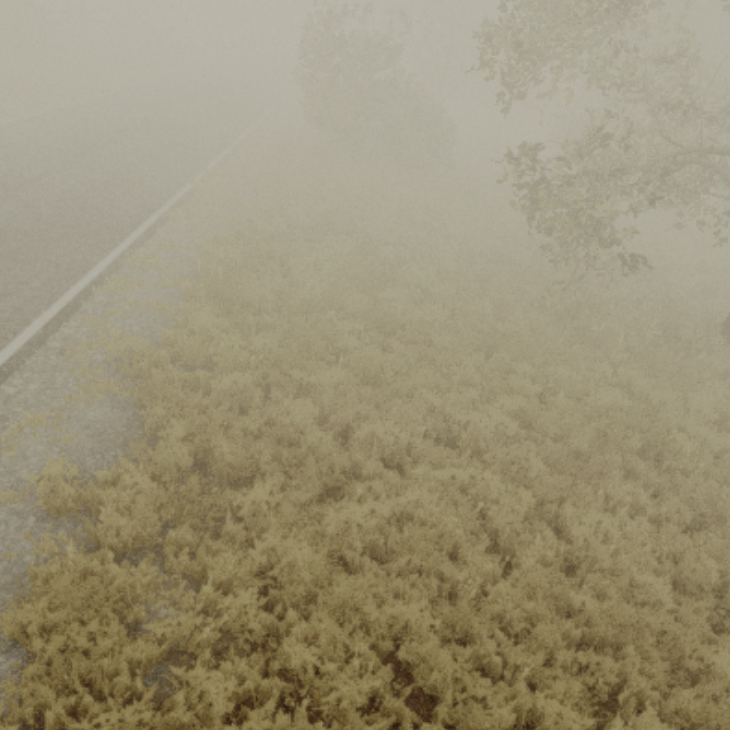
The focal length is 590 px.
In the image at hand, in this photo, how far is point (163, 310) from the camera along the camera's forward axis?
11.7 meters

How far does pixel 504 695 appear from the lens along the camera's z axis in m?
5.40

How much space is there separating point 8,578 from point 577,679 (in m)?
5.93

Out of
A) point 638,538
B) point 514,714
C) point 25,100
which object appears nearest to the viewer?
point 514,714

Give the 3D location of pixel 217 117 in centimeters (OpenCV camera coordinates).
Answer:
(-687, -1136, 3005)

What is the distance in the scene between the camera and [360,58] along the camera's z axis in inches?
979

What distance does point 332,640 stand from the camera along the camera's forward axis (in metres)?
5.47

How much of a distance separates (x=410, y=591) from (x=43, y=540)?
4.06 metres

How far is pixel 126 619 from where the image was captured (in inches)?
206

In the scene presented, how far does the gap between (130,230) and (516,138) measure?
33.8 m

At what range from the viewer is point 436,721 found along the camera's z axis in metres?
5.22

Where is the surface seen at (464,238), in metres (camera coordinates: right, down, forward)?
(3.29, -4.01, 20.09)

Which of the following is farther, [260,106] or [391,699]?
[260,106]

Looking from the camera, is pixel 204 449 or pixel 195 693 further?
pixel 204 449

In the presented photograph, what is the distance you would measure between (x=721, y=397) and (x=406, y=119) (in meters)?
18.9

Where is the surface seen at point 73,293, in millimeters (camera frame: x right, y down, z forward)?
(-5392, -1233, 11464)

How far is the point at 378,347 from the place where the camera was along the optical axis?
11.6 m

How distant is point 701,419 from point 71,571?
1042cm

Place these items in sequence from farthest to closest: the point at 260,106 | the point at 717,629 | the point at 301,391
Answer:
the point at 260,106, the point at 301,391, the point at 717,629

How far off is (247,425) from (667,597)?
5.95 metres

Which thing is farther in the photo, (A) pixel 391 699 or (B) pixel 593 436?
(B) pixel 593 436

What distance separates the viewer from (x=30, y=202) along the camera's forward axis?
595 inches
